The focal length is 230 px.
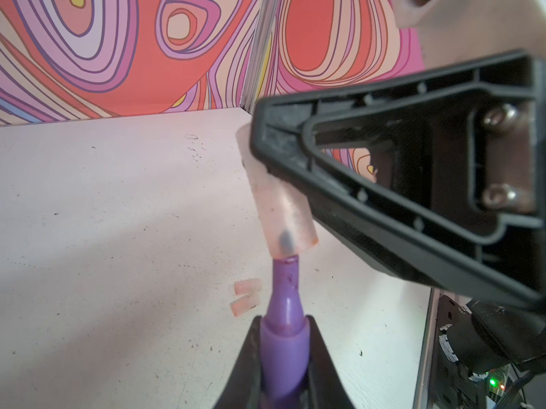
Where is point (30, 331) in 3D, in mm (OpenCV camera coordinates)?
(-226, 111, 223)

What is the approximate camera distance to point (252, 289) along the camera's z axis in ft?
1.043

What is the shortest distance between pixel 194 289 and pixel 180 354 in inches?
2.73

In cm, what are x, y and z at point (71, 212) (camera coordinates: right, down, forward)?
(-27.6, 1.0, 32.3)

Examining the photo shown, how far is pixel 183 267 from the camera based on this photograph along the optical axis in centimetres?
31.6

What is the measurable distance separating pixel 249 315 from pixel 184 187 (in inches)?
9.74

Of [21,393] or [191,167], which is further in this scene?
[191,167]

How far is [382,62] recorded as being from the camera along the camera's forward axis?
0.551 m

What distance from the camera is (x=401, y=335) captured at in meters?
0.339

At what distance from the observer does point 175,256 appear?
12.73 inches

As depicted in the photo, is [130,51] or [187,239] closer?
[187,239]

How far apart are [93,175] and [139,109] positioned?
271mm

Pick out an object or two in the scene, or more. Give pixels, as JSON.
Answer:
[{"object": "purple pen", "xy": [284, 301]}]

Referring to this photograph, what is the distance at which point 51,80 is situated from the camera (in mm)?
436

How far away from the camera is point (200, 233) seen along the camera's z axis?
364mm

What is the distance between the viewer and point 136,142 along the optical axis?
18.80 inches

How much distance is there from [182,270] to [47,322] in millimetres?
128

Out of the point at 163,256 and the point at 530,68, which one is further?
the point at 163,256
